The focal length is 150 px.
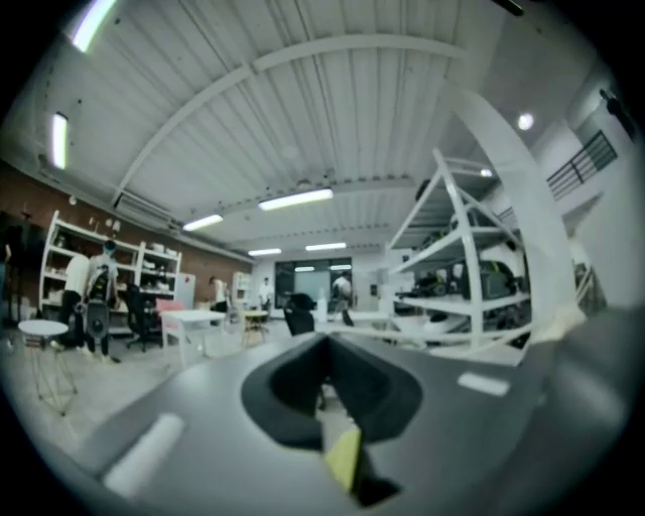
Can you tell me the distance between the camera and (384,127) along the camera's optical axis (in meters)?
1.346

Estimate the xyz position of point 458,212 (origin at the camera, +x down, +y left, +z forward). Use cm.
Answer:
(-25.9, -73.7, 65.1)

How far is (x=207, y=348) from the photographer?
7.381 ft

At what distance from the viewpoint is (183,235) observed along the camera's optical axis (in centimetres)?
322.5

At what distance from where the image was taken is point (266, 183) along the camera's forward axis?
7.597 feet

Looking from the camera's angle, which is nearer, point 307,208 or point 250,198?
point 250,198

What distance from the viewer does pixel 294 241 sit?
180.53 inches

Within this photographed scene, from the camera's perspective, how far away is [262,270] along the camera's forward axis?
535.9cm

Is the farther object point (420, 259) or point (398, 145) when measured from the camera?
point (398, 145)

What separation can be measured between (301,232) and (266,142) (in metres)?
2.937

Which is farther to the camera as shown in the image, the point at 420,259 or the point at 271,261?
the point at 271,261

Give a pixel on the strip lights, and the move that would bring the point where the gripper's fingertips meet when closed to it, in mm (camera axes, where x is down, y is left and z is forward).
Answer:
(294, 199), offset (-959, 445, 2050)

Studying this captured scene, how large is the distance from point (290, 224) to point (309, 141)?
96.68 inches

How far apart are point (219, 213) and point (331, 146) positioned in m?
2.692

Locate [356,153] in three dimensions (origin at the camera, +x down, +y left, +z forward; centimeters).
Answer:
(-142.4, -43.5, 177.3)

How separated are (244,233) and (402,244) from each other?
4.194 meters

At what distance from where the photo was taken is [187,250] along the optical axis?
11.242 ft

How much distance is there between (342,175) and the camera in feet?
7.248
